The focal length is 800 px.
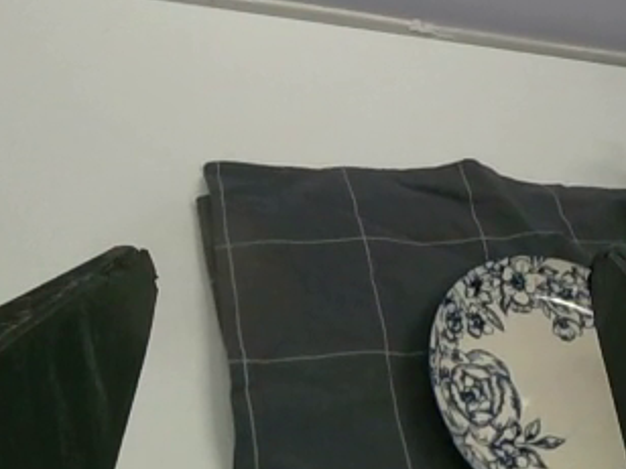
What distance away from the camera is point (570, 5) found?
2.647 ft

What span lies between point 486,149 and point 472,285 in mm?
169

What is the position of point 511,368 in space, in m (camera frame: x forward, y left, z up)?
(0.534, -0.134, -0.090)

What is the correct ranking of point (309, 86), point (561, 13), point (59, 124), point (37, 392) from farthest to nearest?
1. point (561, 13)
2. point (309, 86)
3. point (59, 124)
4. point (37, 392)

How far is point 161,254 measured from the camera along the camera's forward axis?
0.527 metres

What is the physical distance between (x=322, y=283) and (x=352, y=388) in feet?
0.248

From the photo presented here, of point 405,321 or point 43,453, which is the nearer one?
point 43,453

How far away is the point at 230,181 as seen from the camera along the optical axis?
0.575 m

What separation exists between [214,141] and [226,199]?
6.3 centimetres

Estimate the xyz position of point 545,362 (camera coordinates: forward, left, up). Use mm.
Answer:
(543, -161, -88)

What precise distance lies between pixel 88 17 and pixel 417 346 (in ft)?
1.238

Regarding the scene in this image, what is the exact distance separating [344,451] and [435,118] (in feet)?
1.073

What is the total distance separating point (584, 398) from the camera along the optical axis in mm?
532

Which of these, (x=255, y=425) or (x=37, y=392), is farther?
(x=255, y=425)

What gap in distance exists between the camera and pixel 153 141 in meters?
0.587

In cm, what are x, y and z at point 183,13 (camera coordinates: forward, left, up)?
(69.1, 11.1, 19.2)

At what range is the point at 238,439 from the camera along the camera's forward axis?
451 millimetres

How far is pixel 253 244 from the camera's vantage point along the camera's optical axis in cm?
53.9

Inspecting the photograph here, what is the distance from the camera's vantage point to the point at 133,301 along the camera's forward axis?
146mm

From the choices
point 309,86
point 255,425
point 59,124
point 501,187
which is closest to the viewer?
point 255,425

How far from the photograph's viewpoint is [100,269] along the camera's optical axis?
0.134 meters

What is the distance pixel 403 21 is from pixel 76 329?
706 millimetres

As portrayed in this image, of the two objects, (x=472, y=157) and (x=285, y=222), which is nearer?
(x=285, y=222)
